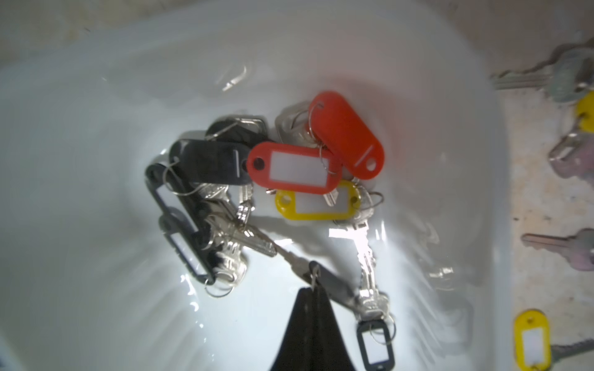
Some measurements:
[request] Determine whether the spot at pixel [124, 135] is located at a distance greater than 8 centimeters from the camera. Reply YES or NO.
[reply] YES.
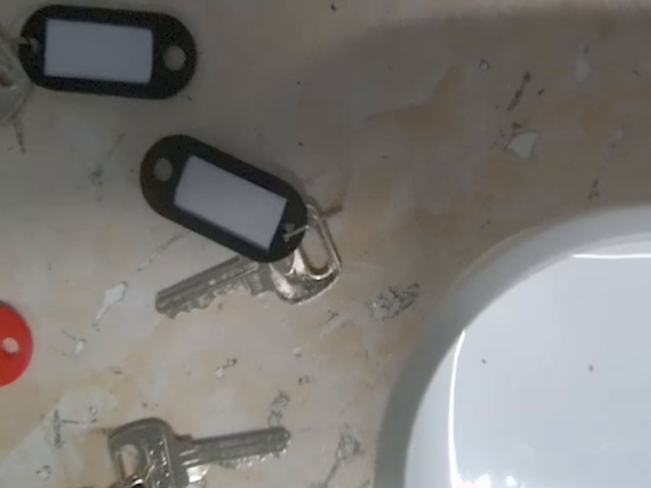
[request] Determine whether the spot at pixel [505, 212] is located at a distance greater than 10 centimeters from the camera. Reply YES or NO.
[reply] YES.
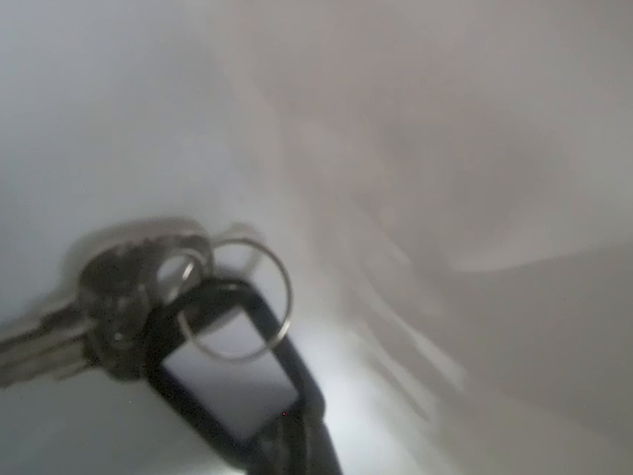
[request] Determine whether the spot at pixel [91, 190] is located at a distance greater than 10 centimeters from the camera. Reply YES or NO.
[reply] NO.
